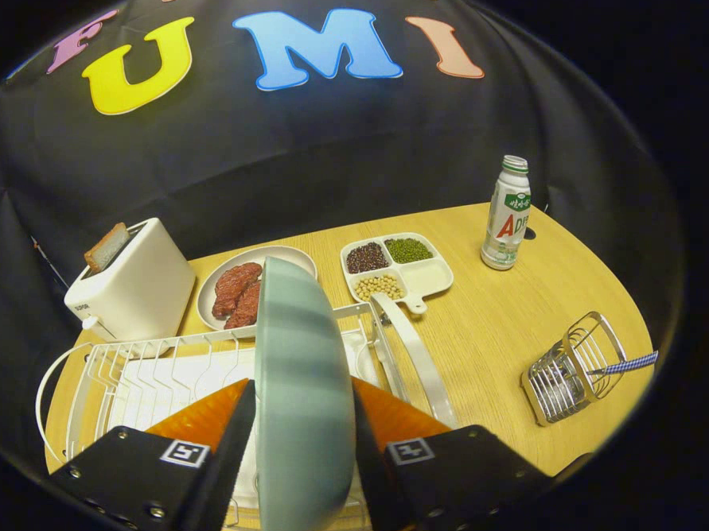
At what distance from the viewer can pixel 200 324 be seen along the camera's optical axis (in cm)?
32.7

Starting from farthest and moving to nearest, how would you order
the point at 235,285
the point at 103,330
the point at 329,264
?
the point at 329,264
the point at 235,285
the point at 103,330

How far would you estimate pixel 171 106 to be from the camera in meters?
0.35

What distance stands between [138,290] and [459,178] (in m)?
0.78

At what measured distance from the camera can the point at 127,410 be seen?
18.1 cm

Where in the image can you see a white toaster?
(136, 284)

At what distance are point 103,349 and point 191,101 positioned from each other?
0.57 m

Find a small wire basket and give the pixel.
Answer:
(570,372)

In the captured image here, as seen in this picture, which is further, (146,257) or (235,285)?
(235,285)

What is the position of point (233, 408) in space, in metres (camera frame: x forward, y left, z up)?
(0.091, 0.051, -0.075)

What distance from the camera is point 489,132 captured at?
1.964 ft

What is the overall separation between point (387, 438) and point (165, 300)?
1.198 feet

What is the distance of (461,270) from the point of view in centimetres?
39.1

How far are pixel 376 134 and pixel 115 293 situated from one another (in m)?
0.62

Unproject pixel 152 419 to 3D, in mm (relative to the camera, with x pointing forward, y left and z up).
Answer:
(180, 224, -208)

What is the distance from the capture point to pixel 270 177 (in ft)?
1.73

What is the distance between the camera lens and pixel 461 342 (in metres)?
0.28

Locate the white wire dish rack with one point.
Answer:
(136,372)

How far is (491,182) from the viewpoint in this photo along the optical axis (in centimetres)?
69.6

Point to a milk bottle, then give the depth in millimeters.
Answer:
[507, 215], 316 millimeters

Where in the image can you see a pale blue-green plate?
(302, 381)

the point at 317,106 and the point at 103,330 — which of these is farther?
the point at 317,106
